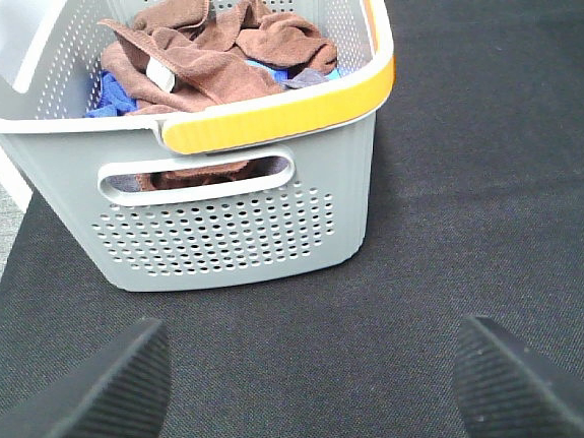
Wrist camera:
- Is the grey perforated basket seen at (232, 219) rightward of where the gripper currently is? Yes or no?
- No
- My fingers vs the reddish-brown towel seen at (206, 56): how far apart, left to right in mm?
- It's 85 mm to the left.
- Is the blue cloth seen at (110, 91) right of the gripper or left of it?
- I'm going with left.
